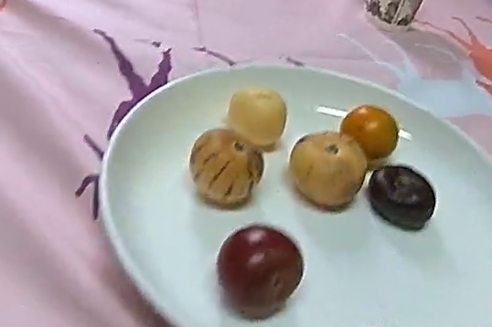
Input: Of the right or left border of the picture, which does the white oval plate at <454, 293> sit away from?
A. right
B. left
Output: B.
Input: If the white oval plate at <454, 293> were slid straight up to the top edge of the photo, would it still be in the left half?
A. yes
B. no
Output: B.
